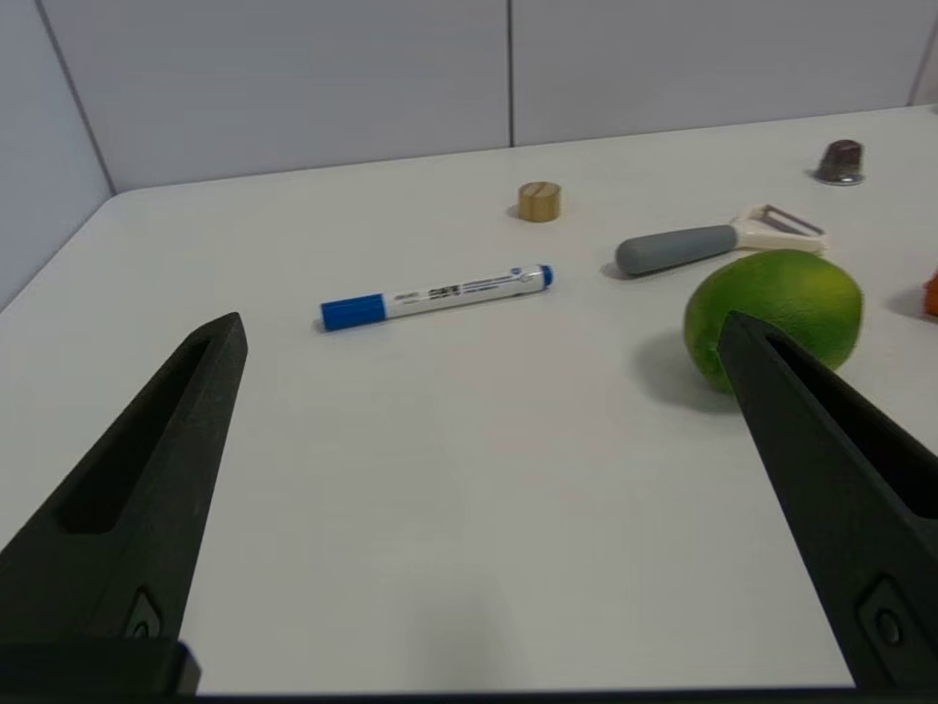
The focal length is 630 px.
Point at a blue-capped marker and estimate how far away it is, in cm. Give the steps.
Pixel: (370, 309)
Edge pixels: (321, 317), (552, 275)
Size in the image = sqrt((552 - 321)**2 + (317 - 275)**2) = 235 px
True size ~ 14.4 cm
Distance from the camera = focal length * true size / size in the image = 630 * 14.4 / 235 = 38.6 cm
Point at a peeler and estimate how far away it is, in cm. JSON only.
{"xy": [766, 228], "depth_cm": 44.5}
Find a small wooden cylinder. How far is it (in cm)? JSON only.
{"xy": [539, 192], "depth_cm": 47.6}
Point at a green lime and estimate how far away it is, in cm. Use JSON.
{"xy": [779, 285], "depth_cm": 26.7}
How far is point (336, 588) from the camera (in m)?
0.24
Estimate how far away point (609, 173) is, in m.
0.56
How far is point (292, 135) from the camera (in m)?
0.61
